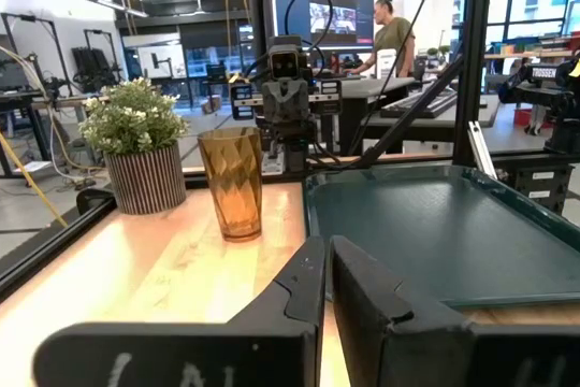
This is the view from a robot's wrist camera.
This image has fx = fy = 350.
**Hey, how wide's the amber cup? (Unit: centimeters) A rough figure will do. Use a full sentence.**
The width across the amber cup works out to 7 cm.

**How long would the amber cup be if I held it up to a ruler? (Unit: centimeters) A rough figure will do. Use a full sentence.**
At full length, the amber cup measures close to 17 cm.

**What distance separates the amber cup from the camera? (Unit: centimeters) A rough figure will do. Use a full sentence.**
In camera coordinates, the amber cup has a depth of 46 cm.

